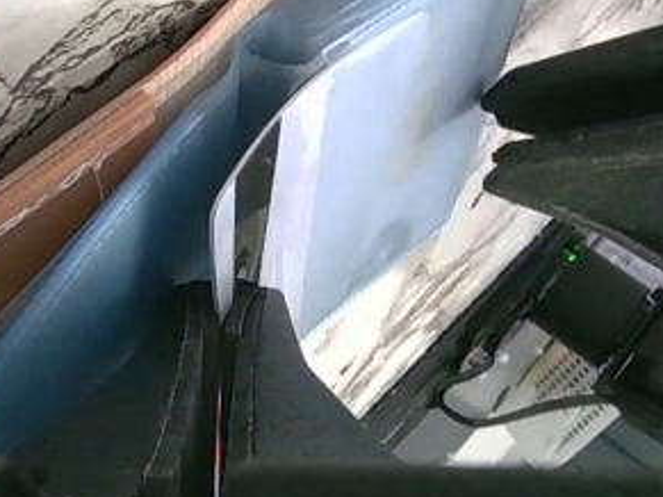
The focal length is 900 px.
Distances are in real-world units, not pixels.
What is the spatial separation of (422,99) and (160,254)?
2.41 inches

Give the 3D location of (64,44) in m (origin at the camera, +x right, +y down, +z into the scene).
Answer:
(-0.031, -0.024, 0.102)

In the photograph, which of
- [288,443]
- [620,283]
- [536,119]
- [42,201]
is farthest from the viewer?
[620,283]

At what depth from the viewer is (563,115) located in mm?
182

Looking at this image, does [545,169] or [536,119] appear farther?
[536,119]

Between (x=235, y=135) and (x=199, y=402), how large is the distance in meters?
0.045

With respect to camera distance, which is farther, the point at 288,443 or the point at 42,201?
the point at 42,201

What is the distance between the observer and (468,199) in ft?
1.057

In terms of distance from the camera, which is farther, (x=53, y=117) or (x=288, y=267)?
(x=288, y=267)

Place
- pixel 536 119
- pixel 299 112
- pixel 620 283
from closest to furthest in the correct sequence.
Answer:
pixel 299 112 → pixel 536 119 → pixel 620 283

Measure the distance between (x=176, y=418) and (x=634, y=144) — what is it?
10.4cm

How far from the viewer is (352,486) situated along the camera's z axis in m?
0.034

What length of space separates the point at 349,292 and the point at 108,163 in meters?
0.095

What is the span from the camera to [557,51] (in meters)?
0.292

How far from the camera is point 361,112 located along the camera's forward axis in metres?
0.142

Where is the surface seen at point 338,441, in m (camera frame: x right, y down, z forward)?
(0.000, 0.018, 0.084)

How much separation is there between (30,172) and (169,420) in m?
0.035

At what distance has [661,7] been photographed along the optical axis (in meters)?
0.391

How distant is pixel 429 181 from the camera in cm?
19.1

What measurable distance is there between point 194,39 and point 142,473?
6.2cm

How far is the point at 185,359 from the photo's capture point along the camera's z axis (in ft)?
0.351

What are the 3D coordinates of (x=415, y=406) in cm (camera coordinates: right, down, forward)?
(4.9, 9.4, 54.5)

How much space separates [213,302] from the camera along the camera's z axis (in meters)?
0.132
